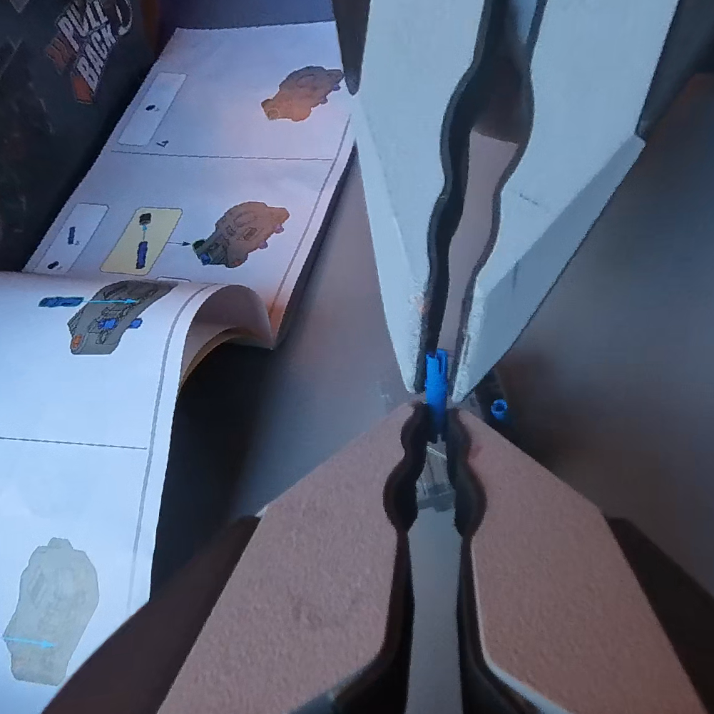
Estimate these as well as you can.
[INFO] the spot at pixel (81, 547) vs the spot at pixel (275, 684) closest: spot at pixel (275, 684)
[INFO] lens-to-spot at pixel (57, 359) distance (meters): 0.19
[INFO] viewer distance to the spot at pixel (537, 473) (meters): 0.10
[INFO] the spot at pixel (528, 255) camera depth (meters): 0.12
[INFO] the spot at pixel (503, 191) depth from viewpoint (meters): 0.12
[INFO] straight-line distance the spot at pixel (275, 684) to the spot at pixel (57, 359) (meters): 0.16
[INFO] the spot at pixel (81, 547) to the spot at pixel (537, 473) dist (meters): 0.13
